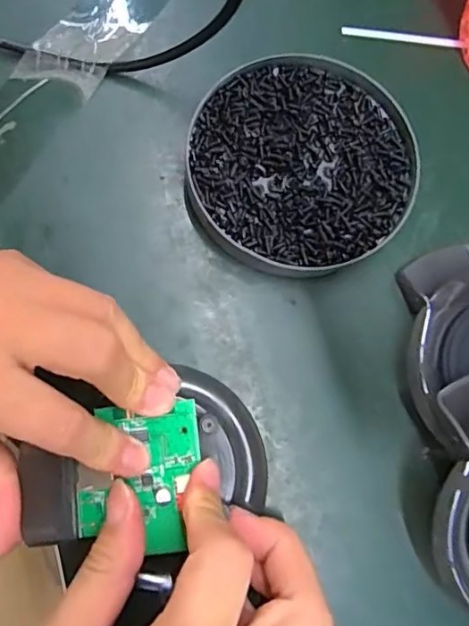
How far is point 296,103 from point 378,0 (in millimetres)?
98

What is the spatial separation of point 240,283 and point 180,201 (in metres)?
0.05

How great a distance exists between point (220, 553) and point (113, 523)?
0.05 metres

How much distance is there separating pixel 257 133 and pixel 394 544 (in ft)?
0.65

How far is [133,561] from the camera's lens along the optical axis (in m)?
0.23

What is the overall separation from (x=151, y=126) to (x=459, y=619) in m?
0.27

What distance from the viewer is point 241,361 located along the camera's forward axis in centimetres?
27.0

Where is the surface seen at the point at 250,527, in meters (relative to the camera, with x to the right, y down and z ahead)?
(0.004, 0.085, 0.245)

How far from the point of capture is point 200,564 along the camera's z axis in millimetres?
205

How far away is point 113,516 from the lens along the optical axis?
22.7 centimetres

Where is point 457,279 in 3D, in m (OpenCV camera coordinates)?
(0.104, -0.020, 0.275)

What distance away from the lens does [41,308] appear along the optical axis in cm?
20.4

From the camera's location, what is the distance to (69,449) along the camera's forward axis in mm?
213

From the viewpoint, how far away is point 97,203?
10.64 inches

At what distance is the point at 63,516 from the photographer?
0.24m

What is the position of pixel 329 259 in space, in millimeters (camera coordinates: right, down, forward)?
(42, -28, 263)

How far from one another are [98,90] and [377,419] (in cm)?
21.9

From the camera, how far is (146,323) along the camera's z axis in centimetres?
26.5
